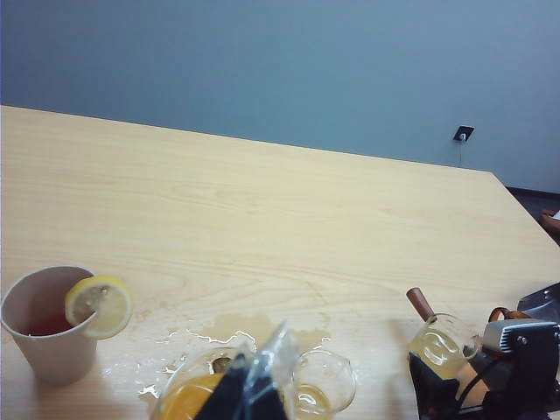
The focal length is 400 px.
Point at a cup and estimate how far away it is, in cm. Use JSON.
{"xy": [59, 353], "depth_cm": 32.5}
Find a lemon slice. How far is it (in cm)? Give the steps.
Position in the image: (103, 295)
Edges: (98, 276), (98, 339)
Size in the image = 339 - 276 = 63 px
Real size: about 5.1 cm
Distance from the camera = focal length * real size / size in the image = 400 * 5.1 / 63 = 32.4 cm
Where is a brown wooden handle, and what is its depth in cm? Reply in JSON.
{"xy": [415, 295], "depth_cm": 50.1}
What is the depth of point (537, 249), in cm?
73.5
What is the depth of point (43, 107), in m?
1.767
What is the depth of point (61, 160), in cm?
61.6
